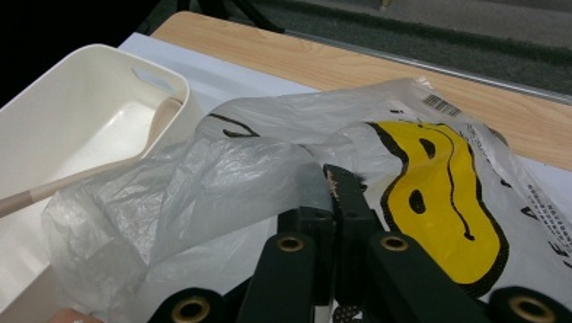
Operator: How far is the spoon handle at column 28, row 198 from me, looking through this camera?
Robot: about 299 millimeters
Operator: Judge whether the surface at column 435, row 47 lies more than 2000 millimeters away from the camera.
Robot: nope
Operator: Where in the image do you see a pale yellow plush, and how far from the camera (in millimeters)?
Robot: not in this picture
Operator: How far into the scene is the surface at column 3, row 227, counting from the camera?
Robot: about 368 millimeters
